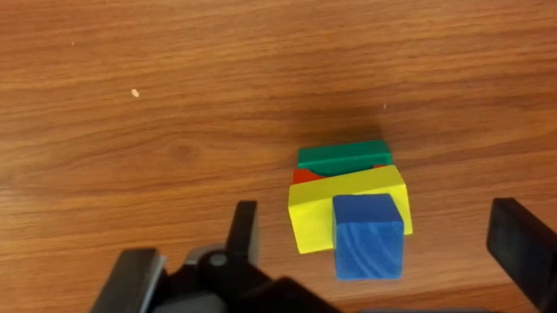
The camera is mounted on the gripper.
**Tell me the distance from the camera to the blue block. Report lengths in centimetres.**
17.4 cm

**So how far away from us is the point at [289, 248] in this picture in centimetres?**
32.0 cm

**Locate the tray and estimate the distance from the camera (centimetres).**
not found

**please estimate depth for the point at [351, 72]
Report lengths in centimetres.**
27.3 cm

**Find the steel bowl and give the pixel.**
not in view

